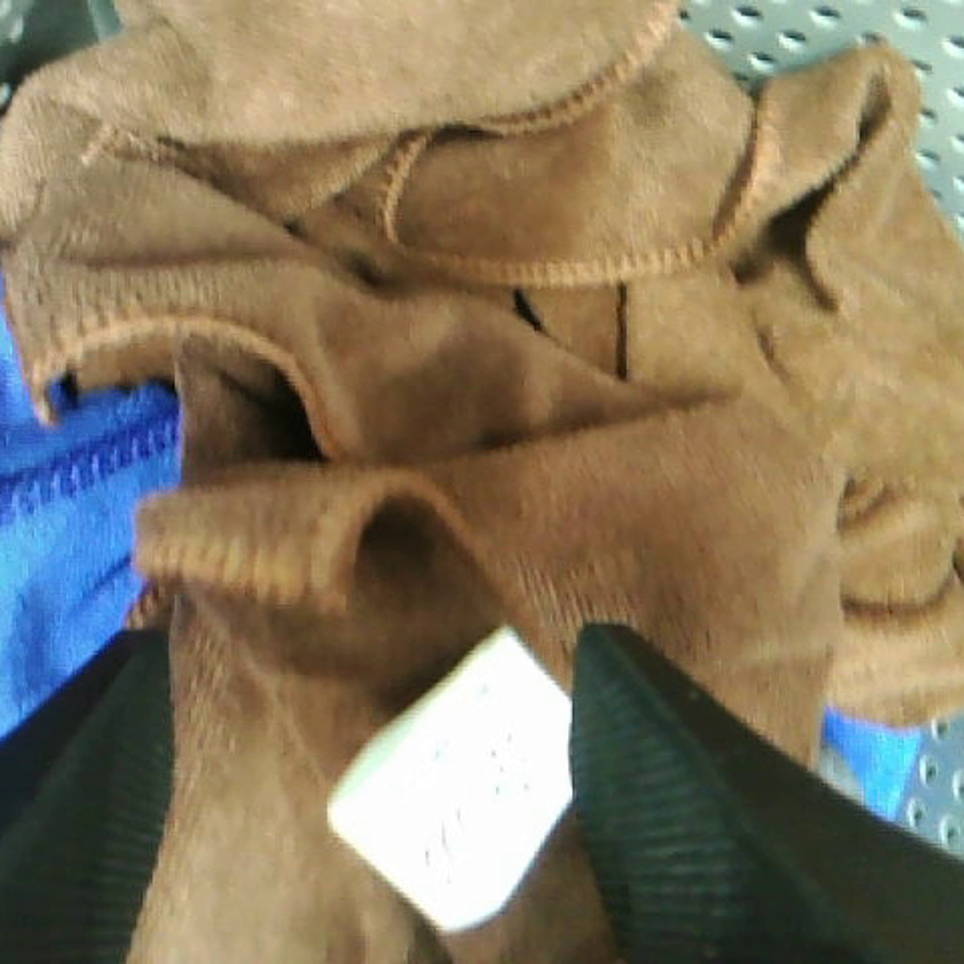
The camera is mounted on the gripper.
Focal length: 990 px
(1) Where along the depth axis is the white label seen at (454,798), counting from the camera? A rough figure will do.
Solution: 14 cm.
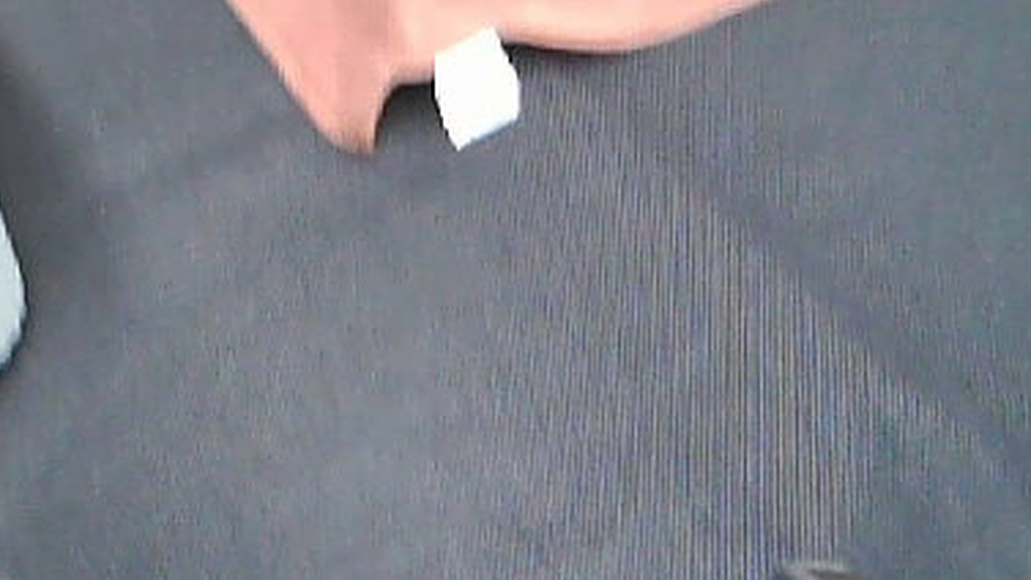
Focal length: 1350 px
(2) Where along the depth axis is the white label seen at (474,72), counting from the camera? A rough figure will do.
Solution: 48 cm.
